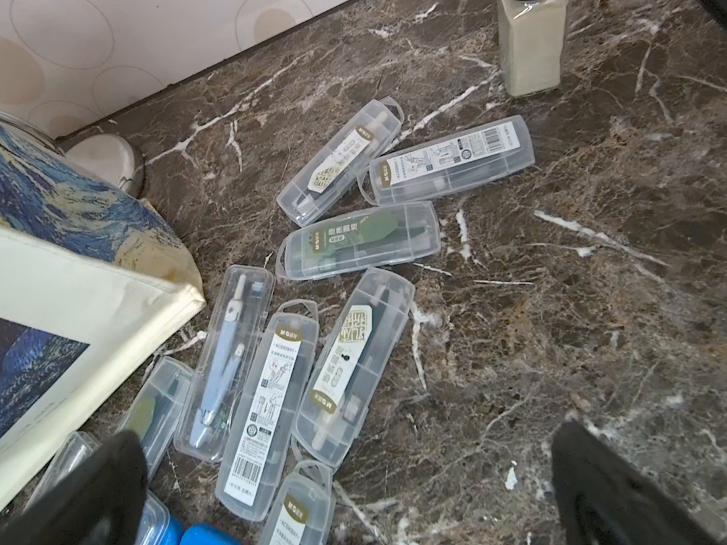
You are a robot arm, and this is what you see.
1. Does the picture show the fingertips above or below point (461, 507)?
above
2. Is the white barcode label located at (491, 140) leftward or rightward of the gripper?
right
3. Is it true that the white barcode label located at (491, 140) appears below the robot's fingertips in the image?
no
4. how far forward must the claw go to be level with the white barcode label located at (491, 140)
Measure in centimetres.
25.2
